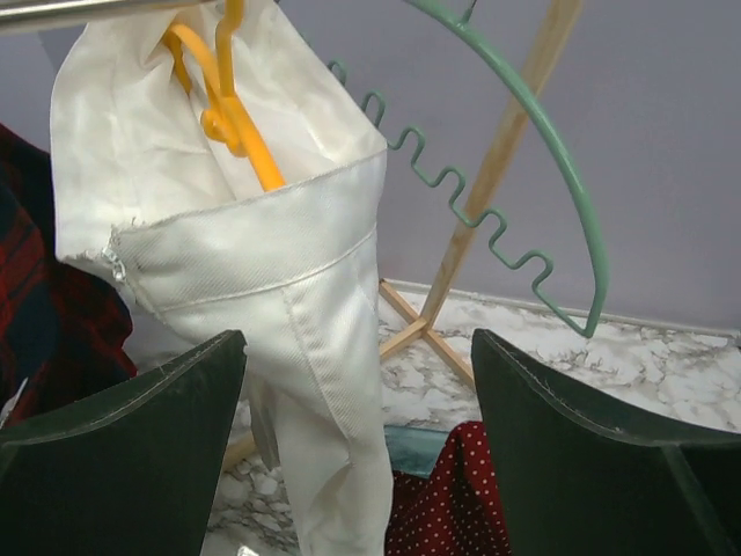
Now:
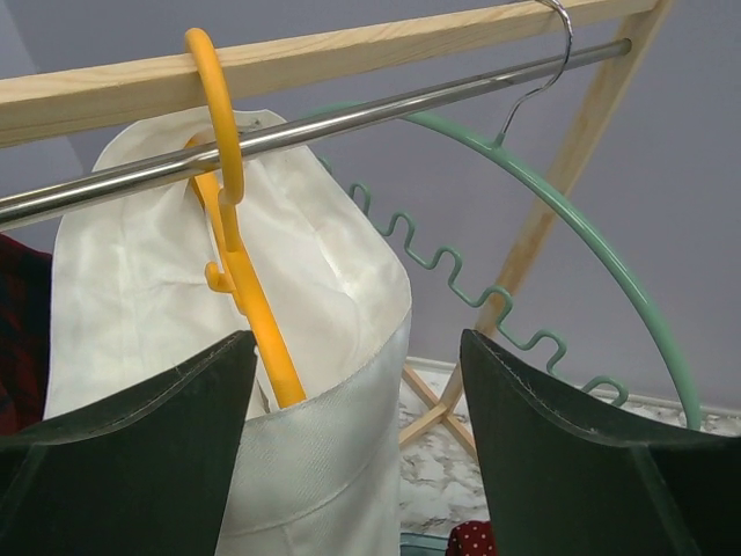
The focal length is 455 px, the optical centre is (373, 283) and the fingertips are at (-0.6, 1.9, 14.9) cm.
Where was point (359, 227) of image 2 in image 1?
[340, 101]
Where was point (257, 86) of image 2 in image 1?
out of view
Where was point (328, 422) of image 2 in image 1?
[316, 204]
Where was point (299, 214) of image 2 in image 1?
[283, 94]
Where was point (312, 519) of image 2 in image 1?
[307, 283]
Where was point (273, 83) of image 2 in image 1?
out of view
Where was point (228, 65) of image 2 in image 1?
out of view
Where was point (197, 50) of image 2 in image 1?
out of view
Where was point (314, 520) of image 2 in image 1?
[309, 285]
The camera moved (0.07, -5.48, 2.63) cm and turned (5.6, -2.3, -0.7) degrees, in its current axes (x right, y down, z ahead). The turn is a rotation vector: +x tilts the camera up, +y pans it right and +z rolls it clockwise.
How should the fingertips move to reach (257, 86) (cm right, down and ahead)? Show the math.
Match in image 1: out of view, so can't triangulate
Depth ~ 15.0 cm
Right of the camera = (x - centre x) * depth / focal length = (257 - 373) * 15.0 / 455 = -3.8 cm
Down from the camera = (y - centre y) * depth / focal length = (86 - 283) * 15.0 / 455 = -6.5 cm
Offset = (right, down, depth) - fingertips = (-3.8, -6.5, 15.0) - (-0.6, 1.9, 14.9) = (-3.2, -8.4, 0.1) cm
Would the fingertips close on that exact spot? no
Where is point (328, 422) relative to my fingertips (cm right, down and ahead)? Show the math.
Match in image 1: (316, 204)
Lens distortion: small
Without the rotation = (316, 204) rotated by (-5.6, 2.3, 0.7) degrees = (336, 249)
Disparity in y = 249 - 422 = -173 px
Pixels from centre = 249 - 283 = -34 px
Depth = (focal length * move down - pixels from centre * move ahead) / disparity = (455 * (-5.48) - (-34) * 2.63) / (-173) = (-2493.4 - (-89.42)) / (-173) = -2403.98 / (-173) = 13.9 cm
Right of the camera = (x - centre x) * depth / focal length = (328 - 373) * 13.9 / 455 = -1.4 cm
Down from the camera = (y - centre y) * depth / focal length = (422 - 283) * 13.9 / 455 = 4.2 cm
Offset = (right, down, depth) - fingertips = (-1.4, 4.2, 13.9) - (-0.6, 1.9, 14.9) = (-0.8, 2.3, -1.0) cm
Would the fingertips close on that exact spot? yes
